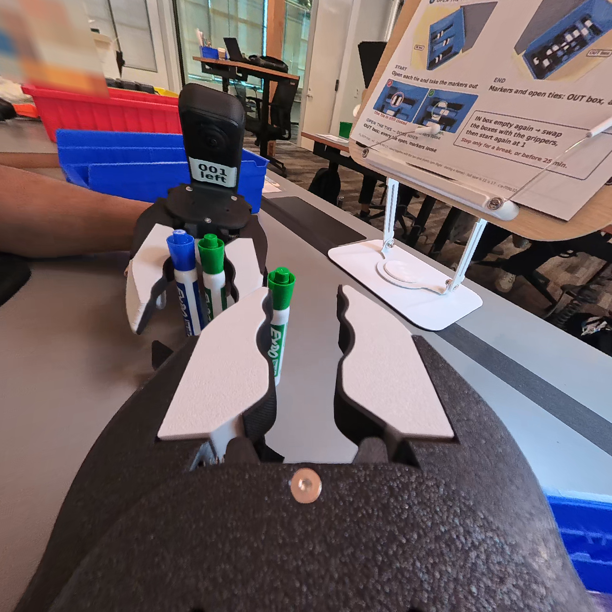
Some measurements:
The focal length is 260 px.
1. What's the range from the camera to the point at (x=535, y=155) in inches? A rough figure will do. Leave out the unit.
9
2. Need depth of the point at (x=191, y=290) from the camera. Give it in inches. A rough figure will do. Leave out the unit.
8
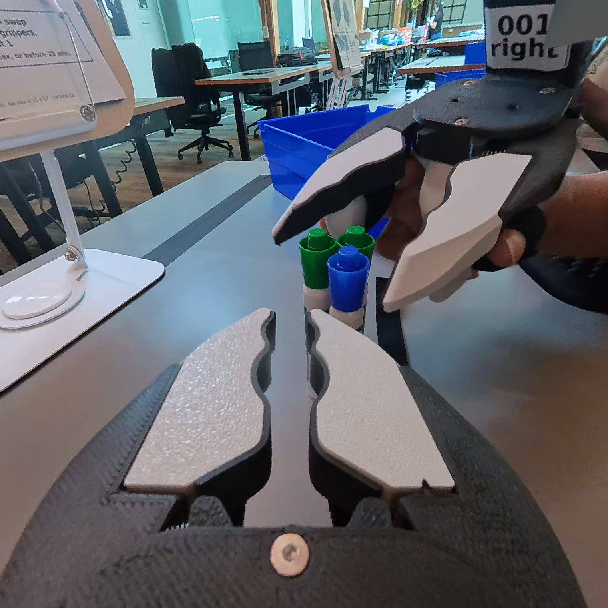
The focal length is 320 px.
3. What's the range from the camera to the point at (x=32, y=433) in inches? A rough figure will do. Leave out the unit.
8
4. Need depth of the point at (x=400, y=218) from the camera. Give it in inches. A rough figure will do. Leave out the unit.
9
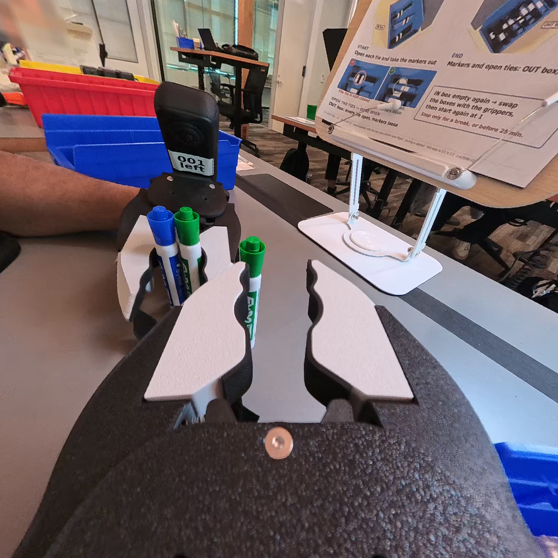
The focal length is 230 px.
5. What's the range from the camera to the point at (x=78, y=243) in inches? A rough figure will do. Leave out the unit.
13
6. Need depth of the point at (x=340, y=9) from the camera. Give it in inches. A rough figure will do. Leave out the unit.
154
